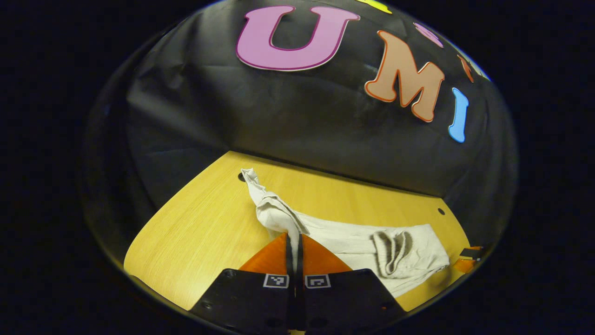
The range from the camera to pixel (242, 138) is 46.8 centimeters.
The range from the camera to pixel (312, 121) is 40.6 centimeters.
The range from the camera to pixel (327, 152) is 46.8 centimeters.
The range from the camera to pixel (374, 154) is 45.2 centimeters.
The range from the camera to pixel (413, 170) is 47.1 centimeters.
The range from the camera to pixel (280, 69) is 30.5 centimeters.
